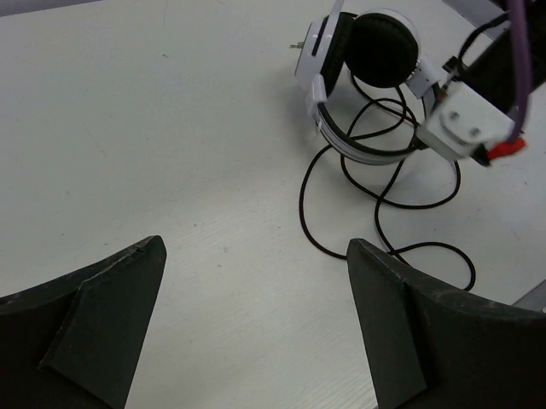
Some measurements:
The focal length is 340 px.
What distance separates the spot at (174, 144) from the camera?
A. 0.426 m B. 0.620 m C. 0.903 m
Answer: A. 0.426 m
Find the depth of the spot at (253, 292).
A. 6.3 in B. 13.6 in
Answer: B. 13.6 in
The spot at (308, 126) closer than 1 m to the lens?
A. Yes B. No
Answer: A. Yes
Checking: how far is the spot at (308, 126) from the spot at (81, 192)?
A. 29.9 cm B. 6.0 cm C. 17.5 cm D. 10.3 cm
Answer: A. 29.9 cm
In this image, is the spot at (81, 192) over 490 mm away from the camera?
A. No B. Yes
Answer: A. No
